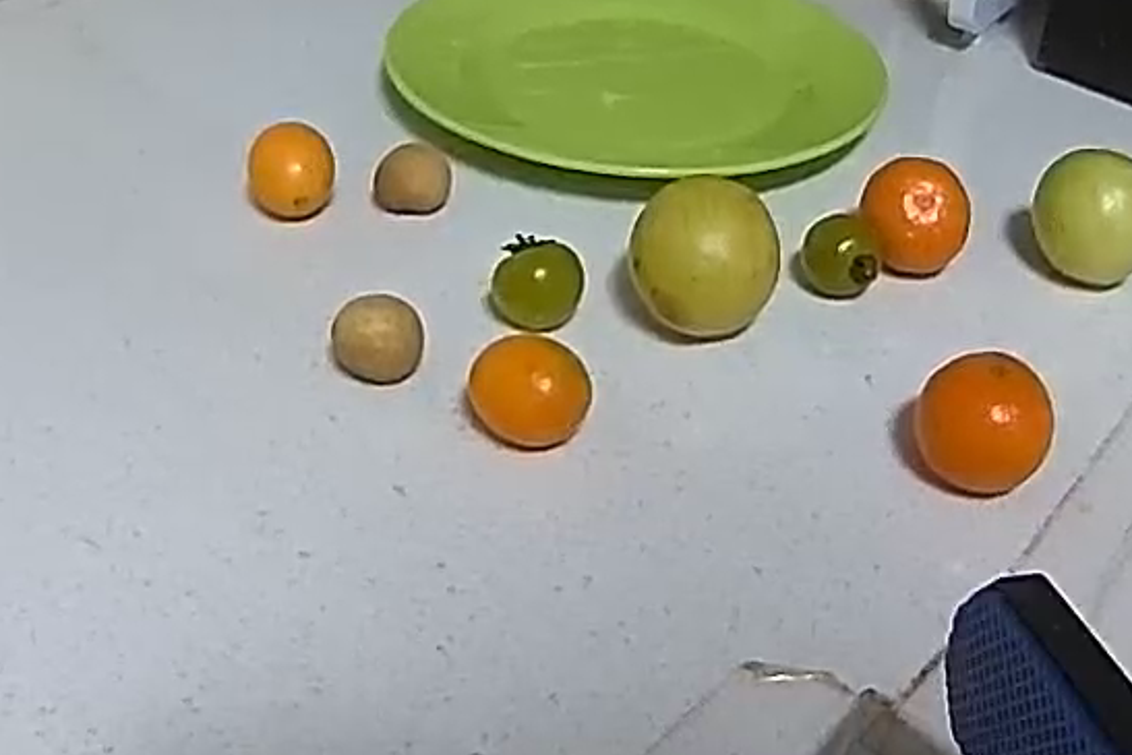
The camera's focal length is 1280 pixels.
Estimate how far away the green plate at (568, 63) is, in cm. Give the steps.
Physical span ≈ 21.8 cm
Edges: (386, 53), (886, 85)
Span in the image = √((886 − 386)² + (85 − 53)²) = 501 px
Distance from the camera = focal length × physical span / span in the image = 1280 × 21.8 / 501 = 55.7 cm
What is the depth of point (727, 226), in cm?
38.7
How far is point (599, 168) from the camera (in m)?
0.465
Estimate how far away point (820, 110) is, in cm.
51.7
